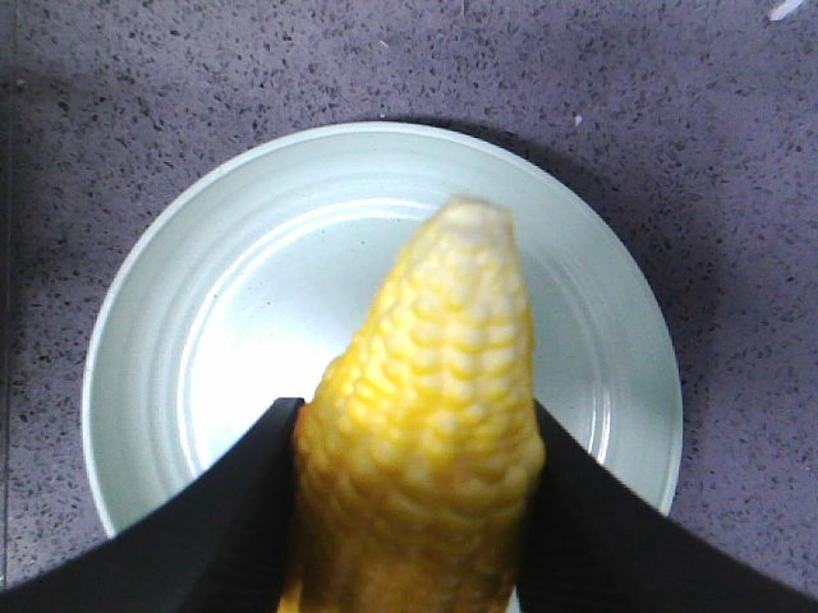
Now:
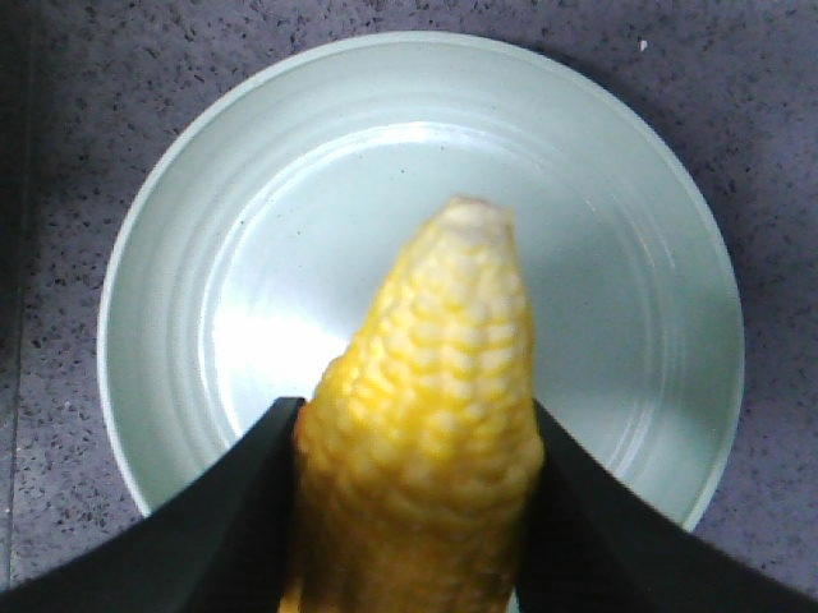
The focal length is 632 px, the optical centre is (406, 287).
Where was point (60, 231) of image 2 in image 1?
[43, 311]
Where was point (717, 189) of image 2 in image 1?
[653, 247]
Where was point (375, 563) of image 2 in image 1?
moved
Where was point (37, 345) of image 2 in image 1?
[25, 419]
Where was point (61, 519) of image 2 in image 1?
hidden
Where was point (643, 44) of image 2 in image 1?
[578, 119]
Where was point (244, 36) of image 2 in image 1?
[210, 124]
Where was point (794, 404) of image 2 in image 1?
[736, 442]
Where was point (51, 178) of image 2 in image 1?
[33, 261]
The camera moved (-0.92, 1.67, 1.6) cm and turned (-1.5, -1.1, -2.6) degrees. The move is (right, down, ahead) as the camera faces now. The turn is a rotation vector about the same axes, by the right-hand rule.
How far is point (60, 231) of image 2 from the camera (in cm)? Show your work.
Same point in image 1: (43, 311)
Lens distortion: small
Without the rotation = (43, 311) rotated by (1.5, 1.1, 2.6) degrees = (59, 278)
Parallax in y = 278 - 231 = 47 px
Pixels from centre = 278 - 287 = -9 px
Depth = (focal length * move down - pixels from centre * move ahead) / parallax = (632 * 1.67 - (-9) * 1.6) / 47 = (1055.44 - (-14.4)) / 47 = 1069.84 / 47 = 22.8 cm
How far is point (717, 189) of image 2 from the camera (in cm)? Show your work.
Same point in image 1: (653, 247)
Lens distortion: small
Without the rotation = (653, 247) rotated by (1.5, 1.1, 2.6) degrees = (670, 242)
Parallax in y = 242 - 189 = 53 px
Pixels from centre = 242 - 287 = -45 px
Depth = (focal length * move down - pixels from centre * move ahead) / parallax = (632 * 1.67 - (-45) * 1.6) / 53 = (1055.44 - (-72)) / 53 = 1127.44 / 53 = 21.3 cm
